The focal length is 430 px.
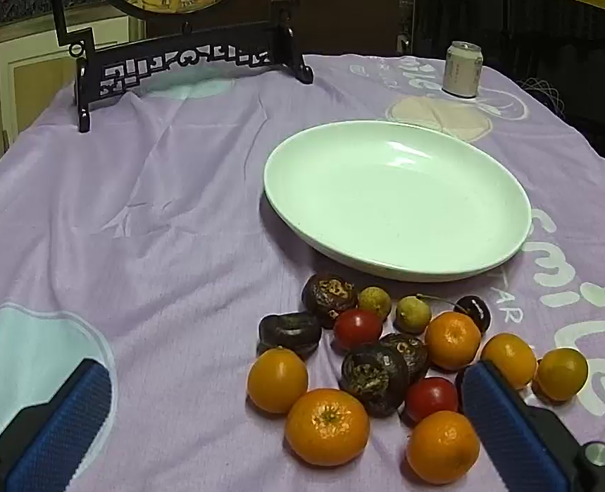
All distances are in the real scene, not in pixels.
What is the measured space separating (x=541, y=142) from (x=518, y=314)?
35.8 cm

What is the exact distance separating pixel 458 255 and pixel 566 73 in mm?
1392

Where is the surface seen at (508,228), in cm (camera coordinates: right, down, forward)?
(19.2, -1.5, 37.2)

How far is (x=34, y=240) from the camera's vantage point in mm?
356

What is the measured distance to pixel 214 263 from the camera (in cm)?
34.7

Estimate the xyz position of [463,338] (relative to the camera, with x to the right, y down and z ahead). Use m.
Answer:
(0.106, 0.061, 0.266)

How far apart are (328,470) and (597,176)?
516mm

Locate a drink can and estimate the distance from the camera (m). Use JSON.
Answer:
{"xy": [463, 70], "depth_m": 0.658}

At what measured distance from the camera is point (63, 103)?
0.64m

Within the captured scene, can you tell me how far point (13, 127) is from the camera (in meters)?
1.28

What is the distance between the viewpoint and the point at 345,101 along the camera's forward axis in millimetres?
634

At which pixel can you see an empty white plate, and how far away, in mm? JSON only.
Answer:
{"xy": [320, 213], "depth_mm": 397}

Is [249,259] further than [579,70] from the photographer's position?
No

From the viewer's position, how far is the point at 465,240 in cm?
37.5

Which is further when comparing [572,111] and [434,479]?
[572,111]

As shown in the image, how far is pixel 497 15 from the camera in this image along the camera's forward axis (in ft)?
3.86

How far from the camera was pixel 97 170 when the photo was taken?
0.46m

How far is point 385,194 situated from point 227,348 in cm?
23.1

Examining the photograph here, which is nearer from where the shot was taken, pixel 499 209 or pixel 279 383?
pixel 279 383
